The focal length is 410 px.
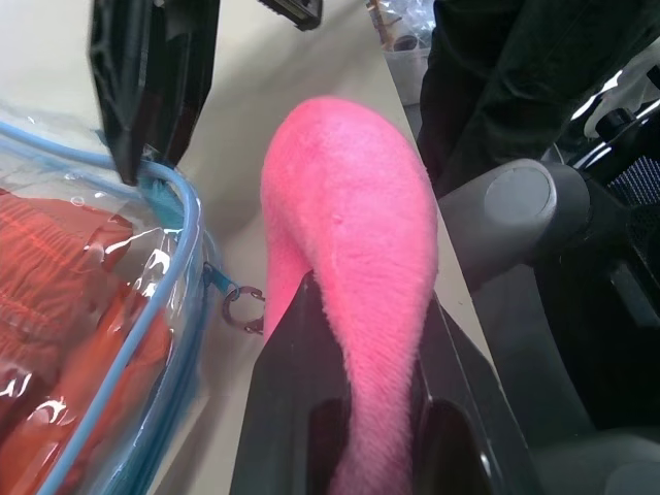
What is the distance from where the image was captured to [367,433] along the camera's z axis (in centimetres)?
5.8

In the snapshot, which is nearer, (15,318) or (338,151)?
(338,151)

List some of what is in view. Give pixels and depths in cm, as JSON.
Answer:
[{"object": "pink charm", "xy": [351, 216], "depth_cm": 6.9}]

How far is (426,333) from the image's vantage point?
0.204 ft

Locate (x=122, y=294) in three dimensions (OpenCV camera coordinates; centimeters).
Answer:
(-7.2, 1.6, 14.0)

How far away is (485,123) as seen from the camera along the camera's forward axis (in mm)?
581

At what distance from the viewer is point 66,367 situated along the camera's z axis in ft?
0.418

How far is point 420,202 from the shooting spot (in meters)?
0.072

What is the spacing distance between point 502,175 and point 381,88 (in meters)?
0.156

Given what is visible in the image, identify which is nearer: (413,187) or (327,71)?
(413,187)

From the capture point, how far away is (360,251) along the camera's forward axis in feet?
0.214

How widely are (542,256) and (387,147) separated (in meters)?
0.344

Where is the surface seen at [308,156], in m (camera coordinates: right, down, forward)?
(-0.004, -0.018, 0.080)

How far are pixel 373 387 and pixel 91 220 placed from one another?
5.17 inches

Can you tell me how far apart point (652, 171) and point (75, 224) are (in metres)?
0.597

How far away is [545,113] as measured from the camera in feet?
1.723

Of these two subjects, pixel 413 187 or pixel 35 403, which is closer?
pixel 413 187

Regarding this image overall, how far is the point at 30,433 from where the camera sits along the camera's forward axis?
0.388 feet
